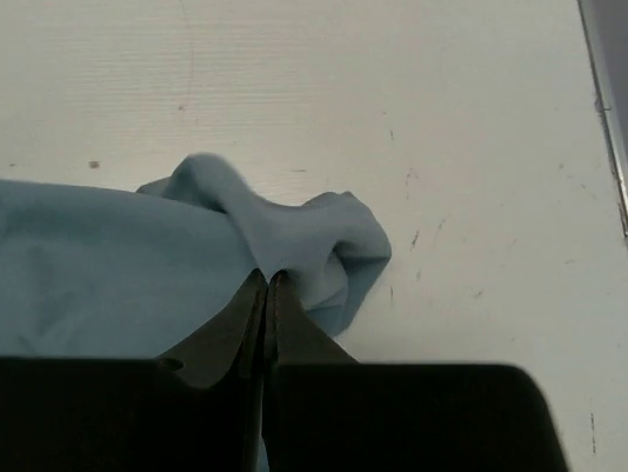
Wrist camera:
Measured from the camera, the surface at <172, 13> is 33.6 cm away.
The surface at <599, 413> appears at a camera distance of 34.1 cm.
The depth at the surface at <102, 66> is 32.3 cm.
The image puts the surface at <620, 62> at a depth of 39.7 cm.
